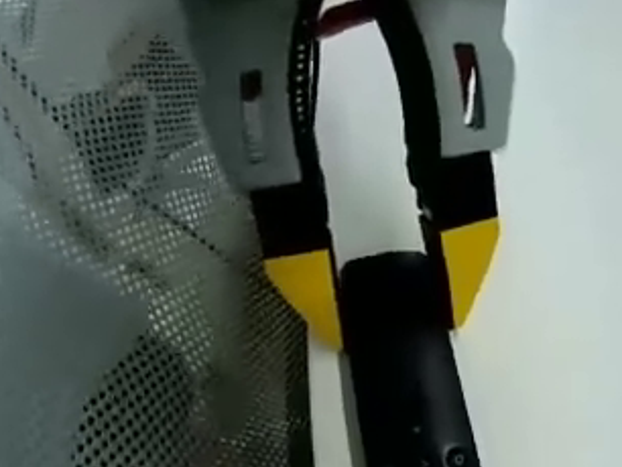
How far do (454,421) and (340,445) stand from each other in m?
0.042

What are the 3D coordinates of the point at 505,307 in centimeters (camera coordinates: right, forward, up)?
(8.0, 16.1, -3.0)

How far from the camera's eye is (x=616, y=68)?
27.1 cm

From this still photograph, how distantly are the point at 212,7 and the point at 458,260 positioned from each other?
0.359 feet

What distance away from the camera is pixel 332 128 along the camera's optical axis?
25.6cm

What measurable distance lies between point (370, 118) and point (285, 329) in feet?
0.466

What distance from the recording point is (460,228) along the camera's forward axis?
0.424 feet

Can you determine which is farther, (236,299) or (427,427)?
(236,299)

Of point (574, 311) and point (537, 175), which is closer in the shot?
point (574, 311)

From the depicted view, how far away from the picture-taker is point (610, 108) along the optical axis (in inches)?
9.29

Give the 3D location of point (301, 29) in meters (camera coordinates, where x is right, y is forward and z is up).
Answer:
(-0.006, 0.111, 0.057)

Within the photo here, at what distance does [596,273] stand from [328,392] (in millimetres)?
131

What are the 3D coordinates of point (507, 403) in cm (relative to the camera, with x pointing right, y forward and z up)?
(7.1, 13.6, -6.2)

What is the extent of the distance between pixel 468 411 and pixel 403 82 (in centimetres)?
11.7

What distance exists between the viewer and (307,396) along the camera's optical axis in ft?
0.529

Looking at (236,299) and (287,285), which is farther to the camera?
(236,299)

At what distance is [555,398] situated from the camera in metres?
0.132

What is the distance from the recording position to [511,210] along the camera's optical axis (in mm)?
192

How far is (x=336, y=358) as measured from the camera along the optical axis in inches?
6.26

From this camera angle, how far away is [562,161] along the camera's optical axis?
0.684 feet

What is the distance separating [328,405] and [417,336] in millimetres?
42

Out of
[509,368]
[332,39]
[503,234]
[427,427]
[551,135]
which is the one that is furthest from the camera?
[332,39]

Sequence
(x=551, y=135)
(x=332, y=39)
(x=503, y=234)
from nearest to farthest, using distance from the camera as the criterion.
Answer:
(x=503, y=234) → (x=551, y=135) → (x=332, y=39)
